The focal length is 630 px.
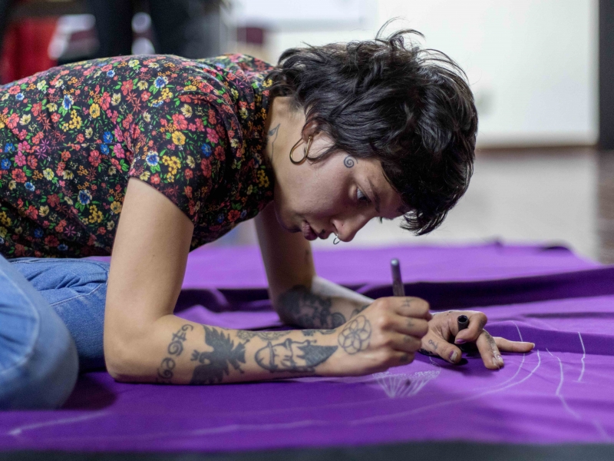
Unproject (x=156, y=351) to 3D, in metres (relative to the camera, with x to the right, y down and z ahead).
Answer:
(-0.21, 0.17, 0.87)

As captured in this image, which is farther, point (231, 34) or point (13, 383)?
point (231, 34)

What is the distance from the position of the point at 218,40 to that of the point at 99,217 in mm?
1923

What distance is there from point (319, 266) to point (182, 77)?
1.23 m

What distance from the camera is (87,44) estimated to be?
3479mm

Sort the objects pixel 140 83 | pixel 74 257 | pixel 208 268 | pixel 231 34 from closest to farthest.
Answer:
pixel 140 83 → pixel 74 257 → pixel 208 268 → pixel 231 34

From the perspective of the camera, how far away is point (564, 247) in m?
2.12

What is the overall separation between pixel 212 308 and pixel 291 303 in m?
0.28

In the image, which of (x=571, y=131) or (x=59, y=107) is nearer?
(x=59, y=107)

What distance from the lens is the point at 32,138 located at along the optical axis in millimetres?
1059

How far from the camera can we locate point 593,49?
6.24m

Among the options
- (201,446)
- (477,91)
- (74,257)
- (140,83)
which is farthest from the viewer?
(477,91)

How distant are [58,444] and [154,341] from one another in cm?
19

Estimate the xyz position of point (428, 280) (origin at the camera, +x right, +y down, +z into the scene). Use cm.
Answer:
(33, 13, 169)

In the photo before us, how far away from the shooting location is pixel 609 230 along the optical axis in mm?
2496

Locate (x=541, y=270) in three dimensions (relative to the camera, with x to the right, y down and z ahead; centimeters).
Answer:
(69, 12, 185)

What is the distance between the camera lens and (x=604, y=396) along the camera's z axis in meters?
0.88

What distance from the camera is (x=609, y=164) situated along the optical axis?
4.98m

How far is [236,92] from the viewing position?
1.03 metres

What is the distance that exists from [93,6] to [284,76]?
1.67 metres

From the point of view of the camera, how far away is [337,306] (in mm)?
1296

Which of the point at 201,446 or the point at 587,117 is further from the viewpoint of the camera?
the point at 587,117

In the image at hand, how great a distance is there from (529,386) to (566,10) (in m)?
6.21
